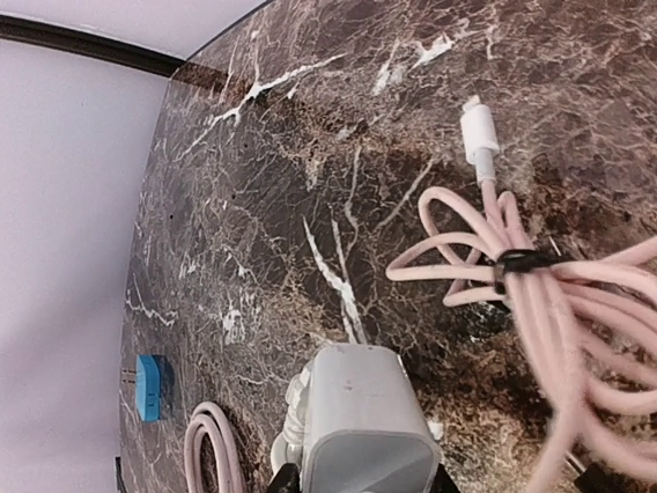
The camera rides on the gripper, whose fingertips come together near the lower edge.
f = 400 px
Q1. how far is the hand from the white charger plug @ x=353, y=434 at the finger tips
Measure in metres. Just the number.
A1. 0.027

